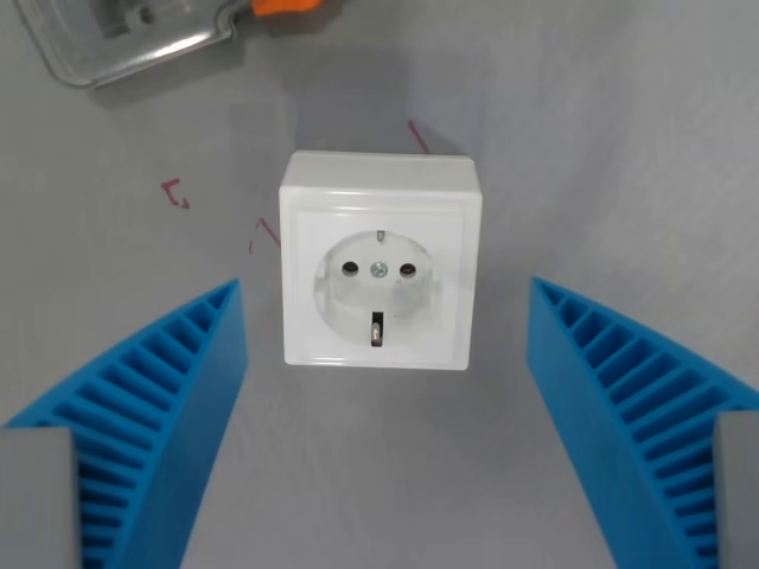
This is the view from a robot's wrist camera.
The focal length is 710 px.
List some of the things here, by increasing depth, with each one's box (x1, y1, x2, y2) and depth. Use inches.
white power socket: [280, 152, 481, 370]; 9.0 in
clear plastic case: [17, 0, 250, 88]; 9.3 in

